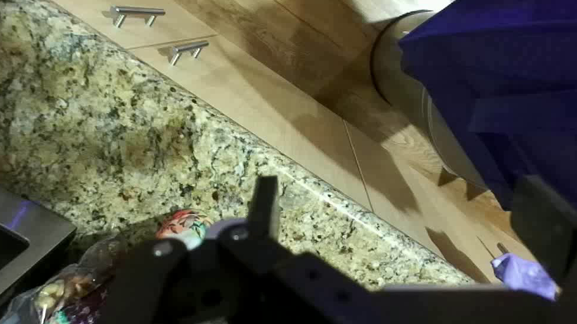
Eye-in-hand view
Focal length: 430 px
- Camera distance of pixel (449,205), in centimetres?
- The depth is 118.9 centimetres.
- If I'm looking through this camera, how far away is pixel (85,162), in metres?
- I'd say 0.487 metres.
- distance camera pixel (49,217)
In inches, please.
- 18.3 inches, roughly.
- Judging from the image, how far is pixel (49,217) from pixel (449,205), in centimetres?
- They're about 100.7 centimetres apart.
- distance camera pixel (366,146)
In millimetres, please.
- Its depth is about 1132 millimetres.
